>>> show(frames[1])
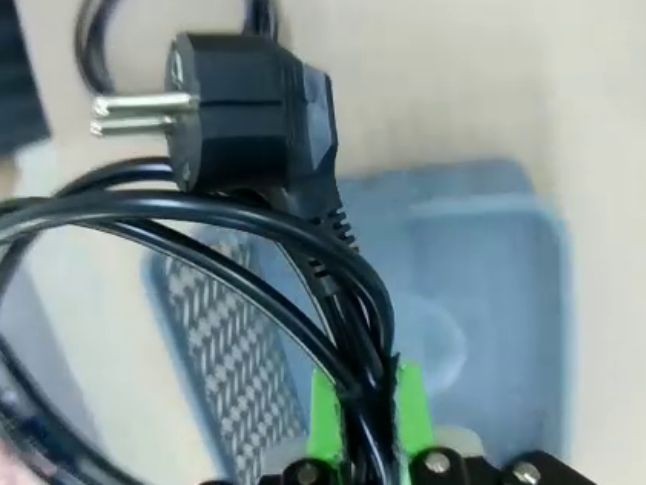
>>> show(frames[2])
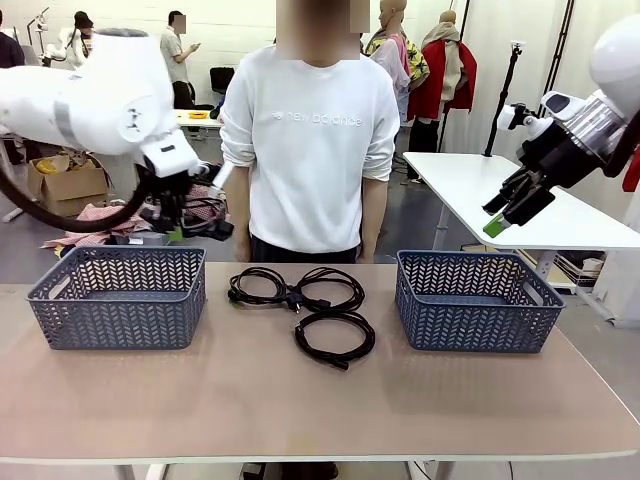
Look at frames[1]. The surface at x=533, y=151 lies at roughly 33.9 centimeters from the camera.
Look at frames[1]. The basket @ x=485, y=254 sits 37.1 centimeters from the camera.
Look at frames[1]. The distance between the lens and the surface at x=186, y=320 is 32.9 centimeters.
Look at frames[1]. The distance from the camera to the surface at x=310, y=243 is 12.2 centimeters.
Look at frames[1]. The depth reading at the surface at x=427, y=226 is 37.6 centimeters.
